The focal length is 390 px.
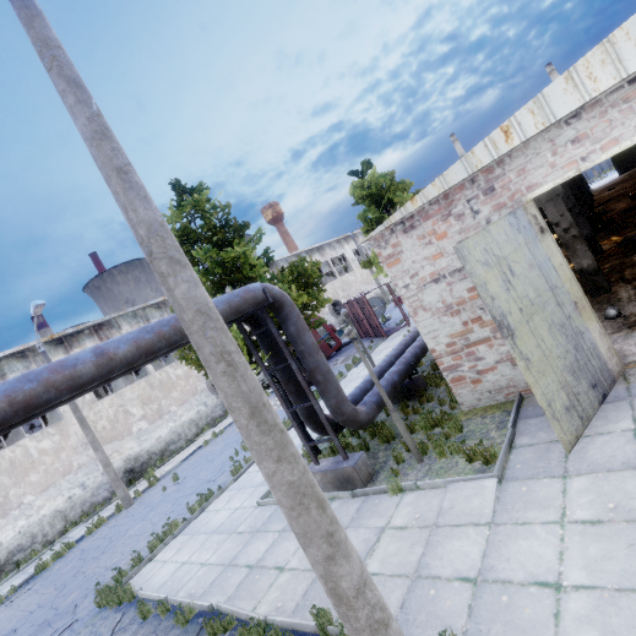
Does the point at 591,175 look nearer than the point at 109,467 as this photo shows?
No

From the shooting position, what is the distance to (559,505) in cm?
579

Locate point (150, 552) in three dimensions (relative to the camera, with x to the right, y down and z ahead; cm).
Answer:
(-508, 704, 1190)

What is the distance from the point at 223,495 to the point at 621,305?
1347 centimetres

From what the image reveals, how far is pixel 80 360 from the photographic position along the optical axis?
5.84 m

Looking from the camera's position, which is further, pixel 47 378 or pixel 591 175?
pixel 591 175

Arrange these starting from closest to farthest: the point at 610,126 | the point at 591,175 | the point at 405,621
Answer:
1. the point at 405,621
2. the point at 610,126
3. the point at 591,175

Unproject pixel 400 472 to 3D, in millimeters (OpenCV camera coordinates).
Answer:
(1831, 3450, 8936)

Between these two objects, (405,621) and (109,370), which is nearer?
(405,621)

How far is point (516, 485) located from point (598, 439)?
1568 mm

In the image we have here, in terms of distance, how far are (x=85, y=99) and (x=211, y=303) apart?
7.83 ft

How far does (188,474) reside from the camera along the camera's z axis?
18829 millimetres

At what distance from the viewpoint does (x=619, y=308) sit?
1086 centimetres

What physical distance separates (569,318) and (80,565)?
1769 centimetres

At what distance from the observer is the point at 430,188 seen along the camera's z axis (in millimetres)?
8517

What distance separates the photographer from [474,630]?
4724 millimetres

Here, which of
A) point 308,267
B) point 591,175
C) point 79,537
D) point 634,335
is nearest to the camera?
point 634,335

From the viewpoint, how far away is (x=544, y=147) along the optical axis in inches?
293

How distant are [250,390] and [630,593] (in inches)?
177

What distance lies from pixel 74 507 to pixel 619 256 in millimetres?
28276

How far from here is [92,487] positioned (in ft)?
71.9

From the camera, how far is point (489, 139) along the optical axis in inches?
301

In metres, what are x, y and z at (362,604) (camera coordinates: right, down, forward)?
(0.43, 2.82, 3.96)
